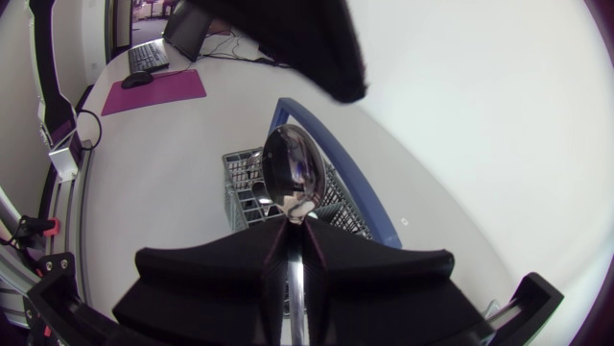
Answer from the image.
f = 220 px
- nearer item, the surface at (140, 177) vs the surface at (419, 210): the surface at (140, 177)
- depth of the surface at (473, 153): 49.2 centimeters
- distance the surface at (454, 5) to the surface at (419, 210): 62.3 centimeters
- the surface at (454, 5) distance from viewpoint: 39.9 centimeters
- distance from camera to the surface at (325, 51): 9.4 centimeters
- sensor-to-surface at (367, 53) distance: 73.4 centimeters
